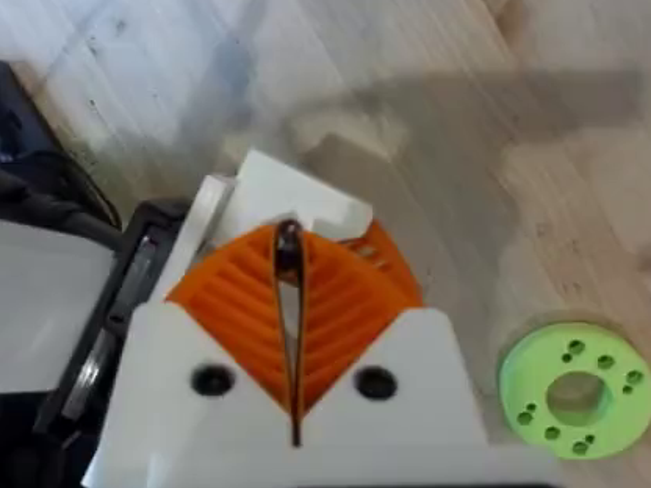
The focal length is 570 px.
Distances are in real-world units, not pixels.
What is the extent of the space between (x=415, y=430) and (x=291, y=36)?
311 millimetres

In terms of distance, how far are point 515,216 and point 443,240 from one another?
0.046 meters

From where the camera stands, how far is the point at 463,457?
0.099m

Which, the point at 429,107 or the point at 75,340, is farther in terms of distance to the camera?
the point at 429,107

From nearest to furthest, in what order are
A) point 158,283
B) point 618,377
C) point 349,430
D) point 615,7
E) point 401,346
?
point 349,430
point 401,346
point 158,283
point 615,7
point 618,377

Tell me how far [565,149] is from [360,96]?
0.422 ft

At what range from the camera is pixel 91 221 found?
0.228 meters

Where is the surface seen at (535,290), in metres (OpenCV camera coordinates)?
(0.135, 0.030, 0.382)

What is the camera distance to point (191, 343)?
0.125m

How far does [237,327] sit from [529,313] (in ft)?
0.965

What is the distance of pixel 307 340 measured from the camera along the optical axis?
133mm

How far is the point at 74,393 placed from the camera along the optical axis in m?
0.211

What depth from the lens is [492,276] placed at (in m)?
0.384

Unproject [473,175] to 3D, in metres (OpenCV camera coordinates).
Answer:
(0.093, -0.043, 0.370)

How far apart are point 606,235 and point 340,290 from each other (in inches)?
10.83

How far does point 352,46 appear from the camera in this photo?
36.2 centimetres

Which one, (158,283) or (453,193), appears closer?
(158,283)

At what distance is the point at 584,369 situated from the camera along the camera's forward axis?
37.2 centimetres

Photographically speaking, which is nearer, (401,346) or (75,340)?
(401,346)

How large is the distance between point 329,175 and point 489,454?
0.970 feet

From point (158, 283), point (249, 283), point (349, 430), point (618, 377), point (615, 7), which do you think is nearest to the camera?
point (349, 430)

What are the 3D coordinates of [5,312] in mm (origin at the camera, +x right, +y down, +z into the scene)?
(-104, 22, 178)

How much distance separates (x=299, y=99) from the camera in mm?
374
